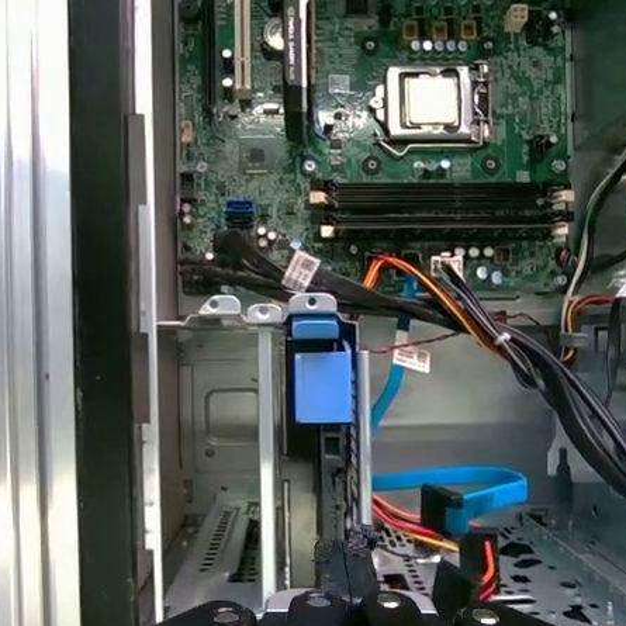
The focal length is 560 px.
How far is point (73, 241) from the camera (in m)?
0.186
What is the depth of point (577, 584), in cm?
27.1
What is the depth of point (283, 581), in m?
0.213
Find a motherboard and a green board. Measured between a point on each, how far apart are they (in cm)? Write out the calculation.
Motherboard: pixel (358, 130), depth ≈ 34.5 cm
Green board: pixel (239, 155), depth ≈ 34.2 cm
Difference in the image plane ≈ 7.5 cm
Depth difference = 34.5 - 34.2 = 0.3 cm
Total distance = sqrt(difference in the image plane^2 + depth difference^2) = sqrt(7.5^2 + 0.3^2) = 7.5 cm
